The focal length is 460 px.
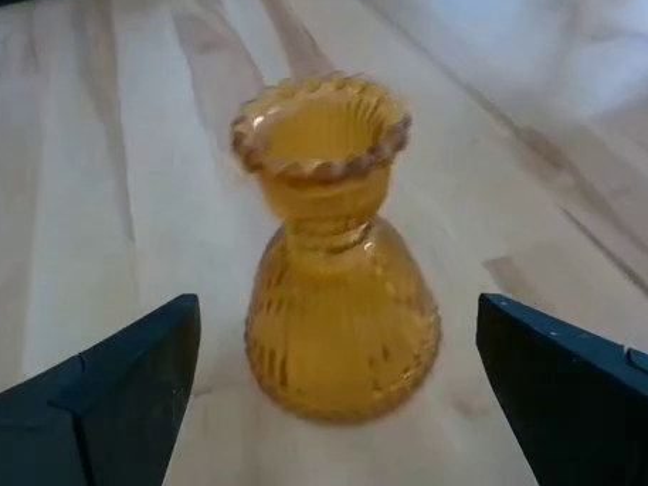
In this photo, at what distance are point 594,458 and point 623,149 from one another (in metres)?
0.186

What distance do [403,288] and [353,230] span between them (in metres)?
0.038

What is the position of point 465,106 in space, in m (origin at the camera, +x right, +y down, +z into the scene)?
(0.074, -0.071, 0.245)

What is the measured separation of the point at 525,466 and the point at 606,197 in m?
0.120

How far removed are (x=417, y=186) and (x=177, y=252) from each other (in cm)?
11.0

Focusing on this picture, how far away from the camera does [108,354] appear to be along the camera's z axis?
7.3 cm

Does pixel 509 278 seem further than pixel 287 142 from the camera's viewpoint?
Yes

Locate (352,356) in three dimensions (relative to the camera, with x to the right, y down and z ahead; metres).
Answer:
(0.008, 0.033, 0.137)

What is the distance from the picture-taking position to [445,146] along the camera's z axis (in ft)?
0.742

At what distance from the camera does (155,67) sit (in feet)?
0.998

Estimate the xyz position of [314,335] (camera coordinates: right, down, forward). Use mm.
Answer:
(-3, 27, 134)

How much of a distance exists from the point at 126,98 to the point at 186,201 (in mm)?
112

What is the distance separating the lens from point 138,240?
204 millimetres

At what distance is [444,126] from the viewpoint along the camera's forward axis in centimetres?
23.6

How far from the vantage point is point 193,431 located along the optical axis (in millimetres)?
147

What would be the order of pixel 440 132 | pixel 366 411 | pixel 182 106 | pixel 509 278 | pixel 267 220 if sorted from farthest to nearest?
pixel 182 106 → pixel 440 132 → pixel 267 220 → pixel 509 278 → pixel 366 411

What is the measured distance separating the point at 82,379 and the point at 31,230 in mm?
183

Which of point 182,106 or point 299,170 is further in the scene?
point 182,106

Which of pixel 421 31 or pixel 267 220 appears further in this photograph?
pixel 421 31

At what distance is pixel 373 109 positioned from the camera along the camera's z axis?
102mm

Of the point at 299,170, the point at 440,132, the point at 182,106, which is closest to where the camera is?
the point at 299,170

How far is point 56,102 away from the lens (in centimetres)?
28.6

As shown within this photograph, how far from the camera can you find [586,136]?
22.2cm
